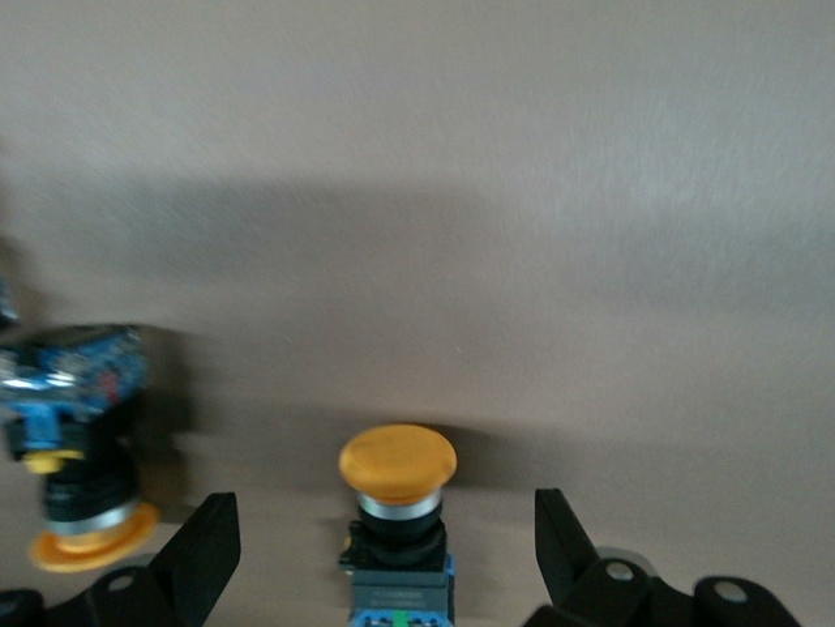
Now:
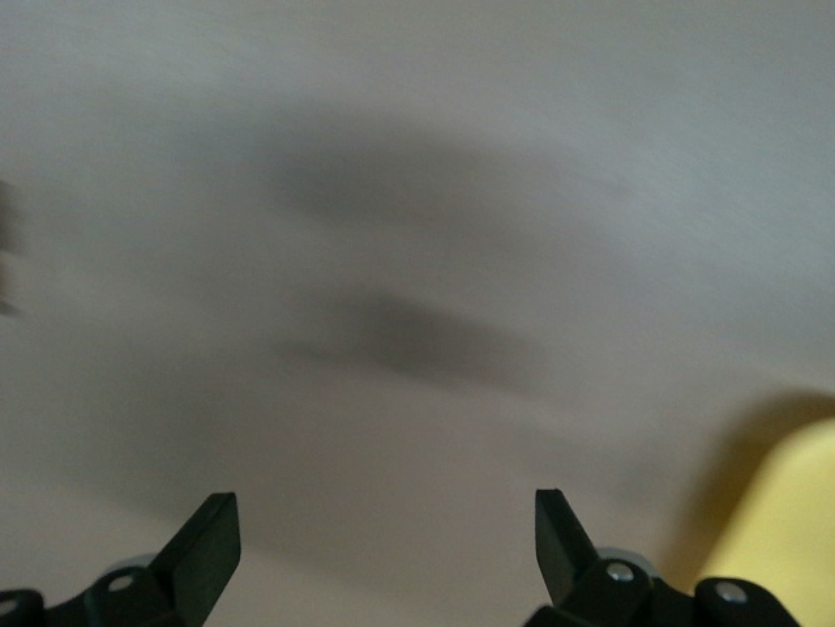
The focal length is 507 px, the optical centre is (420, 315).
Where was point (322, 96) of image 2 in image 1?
[700, 104]
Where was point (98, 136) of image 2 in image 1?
[327, 235]
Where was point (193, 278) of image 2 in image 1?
[499, 413]
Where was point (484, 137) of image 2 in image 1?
out of view
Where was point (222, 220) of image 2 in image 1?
[543, 318]
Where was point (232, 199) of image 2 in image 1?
[559, 284]
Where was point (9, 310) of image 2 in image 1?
hidden
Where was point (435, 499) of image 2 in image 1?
out of view
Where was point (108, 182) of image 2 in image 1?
[349, 300]
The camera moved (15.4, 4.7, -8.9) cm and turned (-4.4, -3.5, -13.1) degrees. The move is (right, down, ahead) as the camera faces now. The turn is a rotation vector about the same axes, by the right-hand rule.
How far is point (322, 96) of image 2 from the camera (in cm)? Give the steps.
Match in image 1: (700, 104)
Lens distortion: small
Corrected for the turn = (700, 104) rotated by (4.4, 3.5, 13.1) degrees = (800, 126)
Parallax in x = 800 − 322 = 478 px
Pixels from centre = 800 − 420 = 380 px
Depth = (focal length × move right − pixels from centre × move ahead) ÷ parallax = (507 × 15.4 − 380 × (-8.9)) ÷ 478 = (7807.8 − (-3382)) ÷ 478 = 11189.8 ÷ 478 = 23.4 cm
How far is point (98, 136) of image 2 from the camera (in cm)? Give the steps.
Match in image 1: (327, 235)
Lens distortion: small
Corrected for the turn = (327, 235) rotated by (4.4, 3.5, 13.1) degrees = (382, 180)
Parallax in x = 382 − 98 = 284 px
Pixels from centre = 382 − 420 = -38 px
Depth = (focal length × move right − pixels from centre × move ahead) ÷ parallax = (507 × 15.4 − (-38) × (-8.9)) ÷ 284 = (7807.8 − 338.2) ÷ 284 = 7469.6 ÷ 284 = 26.3 cm
